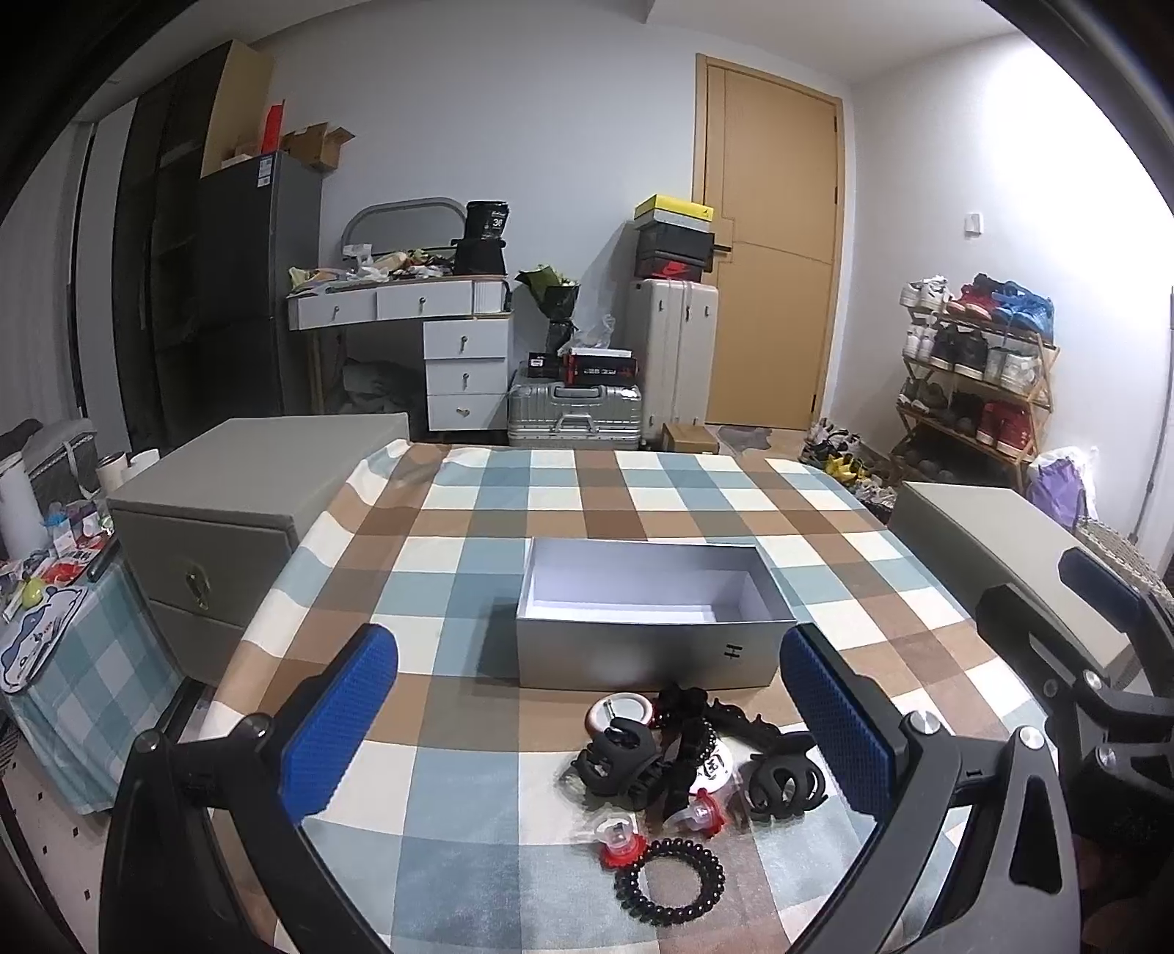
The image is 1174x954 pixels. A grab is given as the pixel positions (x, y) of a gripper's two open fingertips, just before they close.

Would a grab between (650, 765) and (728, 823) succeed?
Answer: No

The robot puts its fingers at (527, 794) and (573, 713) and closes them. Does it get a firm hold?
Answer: No

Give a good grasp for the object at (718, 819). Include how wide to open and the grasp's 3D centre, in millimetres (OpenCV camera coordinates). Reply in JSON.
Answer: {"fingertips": [[649, 832], [677, 716]], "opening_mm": 85, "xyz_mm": [44, 154, 224]}

